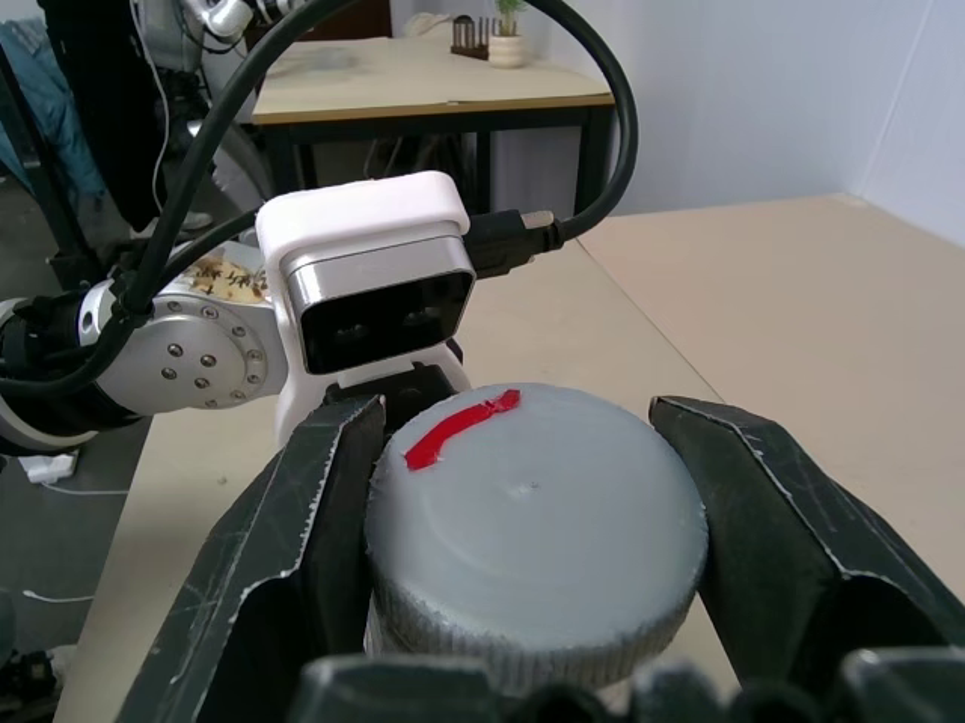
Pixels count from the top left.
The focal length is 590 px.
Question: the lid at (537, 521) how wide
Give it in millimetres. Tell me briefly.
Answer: My estimate is 45 mm.

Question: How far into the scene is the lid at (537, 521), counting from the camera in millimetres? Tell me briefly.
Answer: Roughly 76 mm.

